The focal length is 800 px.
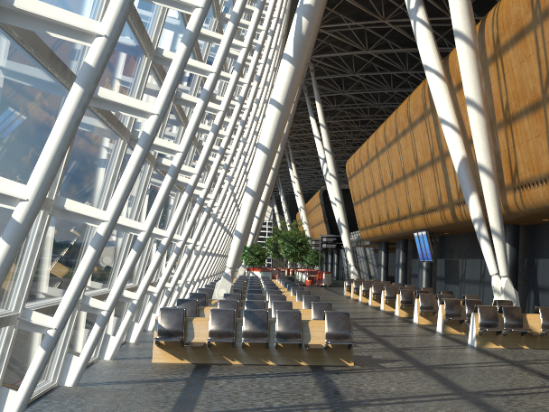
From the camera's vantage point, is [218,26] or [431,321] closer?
[218,26]

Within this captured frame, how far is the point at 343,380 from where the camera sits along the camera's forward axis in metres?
11.2

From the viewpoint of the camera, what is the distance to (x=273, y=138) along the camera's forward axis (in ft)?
66.1

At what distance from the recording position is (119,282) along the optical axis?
10423 millimetres

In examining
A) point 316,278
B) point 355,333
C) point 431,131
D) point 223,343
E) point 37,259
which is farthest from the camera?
point 316,278

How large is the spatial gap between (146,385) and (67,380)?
99 centimetres

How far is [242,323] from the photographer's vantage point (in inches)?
516

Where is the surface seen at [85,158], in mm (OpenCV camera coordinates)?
(-2035, -501, 8913)

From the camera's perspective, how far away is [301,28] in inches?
777

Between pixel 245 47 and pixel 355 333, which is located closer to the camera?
pixel 245 47

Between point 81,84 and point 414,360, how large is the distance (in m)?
9.91

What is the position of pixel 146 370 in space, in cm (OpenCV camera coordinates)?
(-189, 245, 1187)

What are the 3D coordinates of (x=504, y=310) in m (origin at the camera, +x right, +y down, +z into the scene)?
(4.86, 2.20, 16.42)

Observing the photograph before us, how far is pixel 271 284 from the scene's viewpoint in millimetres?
28098

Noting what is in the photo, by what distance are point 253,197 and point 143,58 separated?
10.1 m

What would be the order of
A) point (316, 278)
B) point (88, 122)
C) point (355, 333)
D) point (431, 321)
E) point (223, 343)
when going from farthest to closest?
point (316, 278) → point (431, 321) → point (355, 333) → point (223, 343) → point (88, 122)

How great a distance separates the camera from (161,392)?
32.8ft

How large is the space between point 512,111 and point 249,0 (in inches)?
300

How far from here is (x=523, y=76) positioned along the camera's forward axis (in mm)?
17901

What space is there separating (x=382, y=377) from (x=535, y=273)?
43.6ft

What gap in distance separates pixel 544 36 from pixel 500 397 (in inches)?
359

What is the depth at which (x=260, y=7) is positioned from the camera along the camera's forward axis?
13.5m

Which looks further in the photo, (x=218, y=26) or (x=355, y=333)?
(x=355, y=333)
